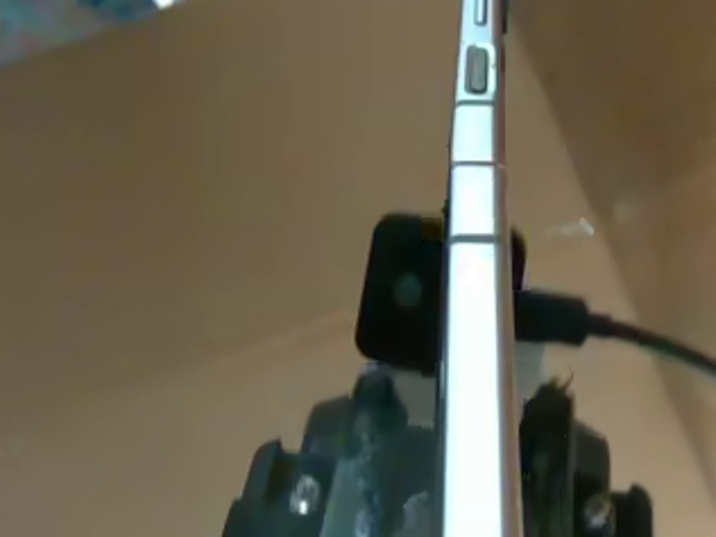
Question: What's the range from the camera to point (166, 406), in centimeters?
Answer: Measured from the camera, point (166, 406) is 85.6 cm away.

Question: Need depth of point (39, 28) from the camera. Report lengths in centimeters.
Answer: The estimated depth of point (39, 28) from the camera is 238.2 cm.

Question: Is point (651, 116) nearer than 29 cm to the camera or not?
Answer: no

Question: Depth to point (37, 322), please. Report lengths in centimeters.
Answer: Along the camera's viewing axis, point (37, 322) is 88.4 cm out.

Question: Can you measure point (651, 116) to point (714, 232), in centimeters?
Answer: As the crow flies, point (651, 116) to point (714, 232) is 11.0 cm.

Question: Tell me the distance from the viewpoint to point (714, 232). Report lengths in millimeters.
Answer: The camera sees point (714, 232) at a depth of 535 mm.

